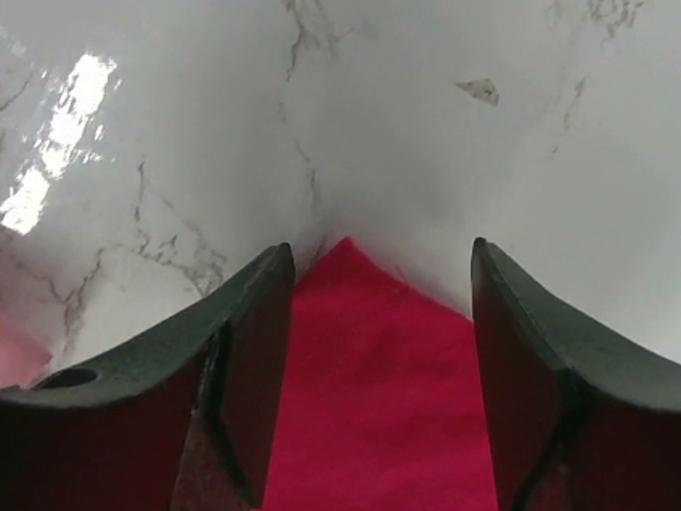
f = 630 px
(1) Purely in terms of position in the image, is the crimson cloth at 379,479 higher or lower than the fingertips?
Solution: lower
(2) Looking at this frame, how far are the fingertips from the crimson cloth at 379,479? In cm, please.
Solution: roughly 7 centimeters
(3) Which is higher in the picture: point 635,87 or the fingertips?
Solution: point 635,87
